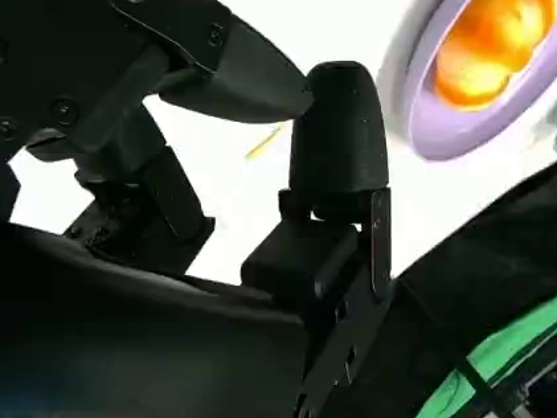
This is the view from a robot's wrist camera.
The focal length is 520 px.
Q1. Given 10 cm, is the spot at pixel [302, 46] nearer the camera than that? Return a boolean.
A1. False

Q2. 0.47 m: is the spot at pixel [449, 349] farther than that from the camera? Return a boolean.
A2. True

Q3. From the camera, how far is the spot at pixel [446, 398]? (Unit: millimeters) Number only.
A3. 910

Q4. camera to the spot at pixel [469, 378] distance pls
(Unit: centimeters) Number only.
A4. 86.6

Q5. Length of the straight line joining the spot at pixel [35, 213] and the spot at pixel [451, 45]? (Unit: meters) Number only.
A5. 0.253

